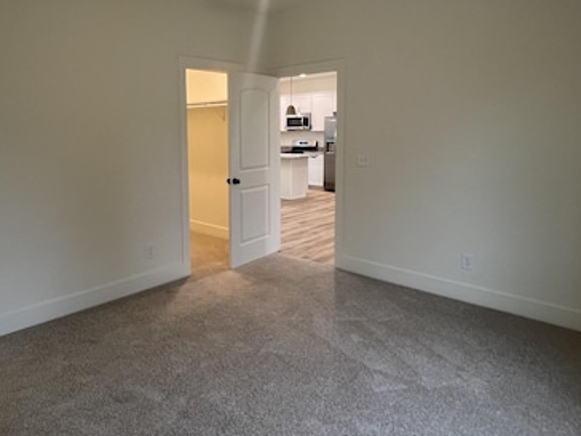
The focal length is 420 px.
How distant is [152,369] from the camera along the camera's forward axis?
245 cm

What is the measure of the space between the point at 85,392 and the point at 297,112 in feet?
27.7

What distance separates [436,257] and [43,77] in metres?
3.44

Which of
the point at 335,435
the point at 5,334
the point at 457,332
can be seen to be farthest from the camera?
the point at 457,332

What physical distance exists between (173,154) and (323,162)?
626 centimetres

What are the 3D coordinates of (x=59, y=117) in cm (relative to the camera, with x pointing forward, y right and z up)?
(275, -169, 73)

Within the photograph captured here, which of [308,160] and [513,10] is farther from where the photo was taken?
[308,160]

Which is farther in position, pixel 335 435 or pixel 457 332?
pixel 457 332

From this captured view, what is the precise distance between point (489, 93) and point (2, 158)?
11.7 feet

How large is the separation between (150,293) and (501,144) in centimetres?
305

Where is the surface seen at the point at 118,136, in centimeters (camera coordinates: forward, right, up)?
(315, -140, 66)

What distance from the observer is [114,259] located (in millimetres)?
3303

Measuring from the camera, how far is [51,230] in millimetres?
2858

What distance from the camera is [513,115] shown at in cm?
332

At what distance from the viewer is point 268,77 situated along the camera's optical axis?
14.4ft

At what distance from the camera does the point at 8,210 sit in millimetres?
2595

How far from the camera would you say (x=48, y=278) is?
2897mm

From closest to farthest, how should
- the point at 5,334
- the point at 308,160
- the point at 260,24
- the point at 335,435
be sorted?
the point at 335,435 → the point at 5,334 → the point at 260,24 → the point at 308,160

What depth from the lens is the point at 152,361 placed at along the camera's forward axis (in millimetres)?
2534

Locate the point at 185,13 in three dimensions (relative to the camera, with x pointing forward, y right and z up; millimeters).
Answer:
(3477, -951, 1850)

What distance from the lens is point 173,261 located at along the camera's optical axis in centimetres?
379

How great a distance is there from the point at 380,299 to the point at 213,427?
6.54 ft

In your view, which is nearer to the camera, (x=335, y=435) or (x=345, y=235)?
(x=335, y=435)
